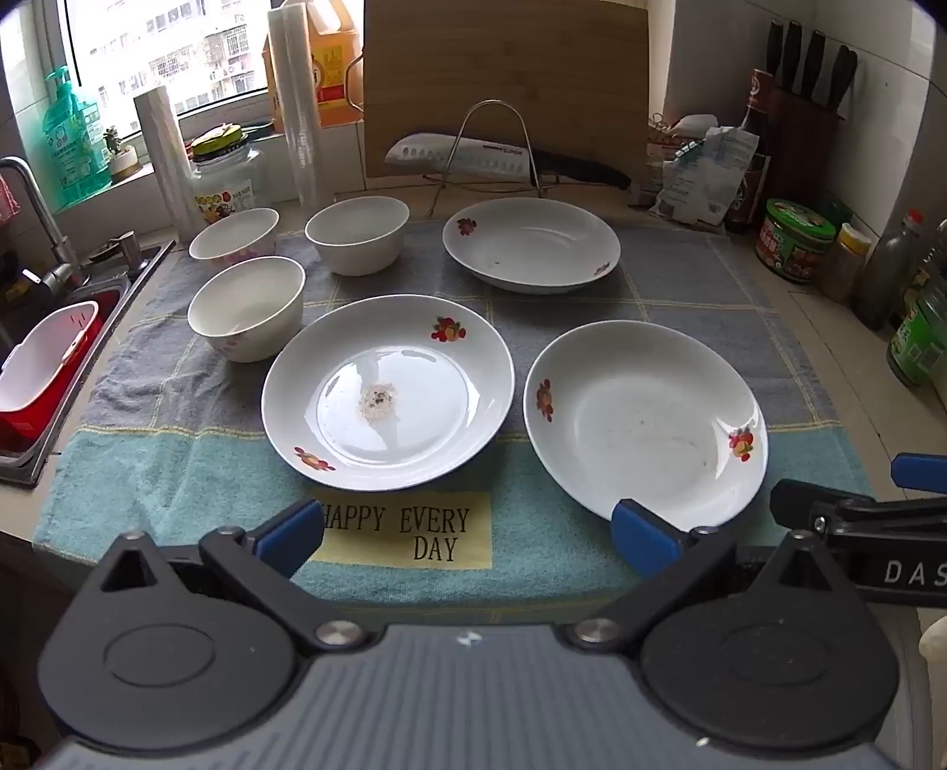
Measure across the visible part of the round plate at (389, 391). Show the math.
Physical span: about 17.8 cm
Opposite edges: (263, 420), (512, 365)
Span in the image = sqrt((512 - 263)^2 + (420 - 365)^2) = 255 px
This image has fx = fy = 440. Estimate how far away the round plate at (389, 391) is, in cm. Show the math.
Distance = focal length * physical span / span in the image = 440 * 17.8 / 255 = 30.7 cm
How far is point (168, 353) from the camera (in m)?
0.37
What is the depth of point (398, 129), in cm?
45.3
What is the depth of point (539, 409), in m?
0.29
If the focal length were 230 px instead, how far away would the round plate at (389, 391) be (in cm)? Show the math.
Distance = focal length * physical span / span in the image = 230 * 17.8 / 255 = 16.1 cm
